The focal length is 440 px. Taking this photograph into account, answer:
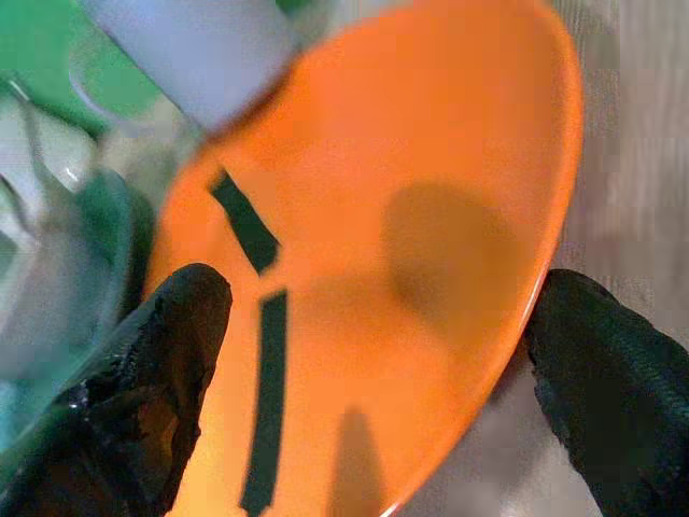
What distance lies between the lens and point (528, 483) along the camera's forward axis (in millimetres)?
105

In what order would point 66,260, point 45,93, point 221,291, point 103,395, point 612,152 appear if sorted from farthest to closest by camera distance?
point 45,93 → point 66,260 → point 612,152 → point 221,291 → point 103,395

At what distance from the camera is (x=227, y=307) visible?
0.10 m

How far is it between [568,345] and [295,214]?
13.7 centimetres

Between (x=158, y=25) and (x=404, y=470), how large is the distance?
0.683 feet

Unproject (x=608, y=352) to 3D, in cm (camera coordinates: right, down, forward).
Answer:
(4.3, 1.6, 7.1)

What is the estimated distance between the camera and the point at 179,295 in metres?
0.08

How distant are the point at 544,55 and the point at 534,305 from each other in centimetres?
5.9

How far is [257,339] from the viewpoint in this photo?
0.594 feet

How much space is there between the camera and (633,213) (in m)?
0.11

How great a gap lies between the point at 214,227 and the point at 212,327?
0.531 feet

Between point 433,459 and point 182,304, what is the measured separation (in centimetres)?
5.6

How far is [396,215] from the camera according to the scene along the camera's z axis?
5.64 inches

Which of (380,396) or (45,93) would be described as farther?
(45,93)

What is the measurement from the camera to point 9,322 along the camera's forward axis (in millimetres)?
241

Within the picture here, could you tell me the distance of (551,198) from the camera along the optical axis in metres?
0.09

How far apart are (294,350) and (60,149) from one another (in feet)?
1.41

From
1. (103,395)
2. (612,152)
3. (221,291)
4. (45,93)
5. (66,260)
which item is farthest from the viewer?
(45,93)

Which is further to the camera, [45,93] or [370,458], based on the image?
[45,93]

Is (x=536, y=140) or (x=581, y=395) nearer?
(x=581, y=395)

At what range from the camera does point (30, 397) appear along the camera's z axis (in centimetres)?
30.3

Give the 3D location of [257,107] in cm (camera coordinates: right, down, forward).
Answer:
(-4.7, -7.9, 23.5)

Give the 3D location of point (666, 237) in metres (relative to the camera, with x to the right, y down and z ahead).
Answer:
(0.079, -0.004, 0.106)
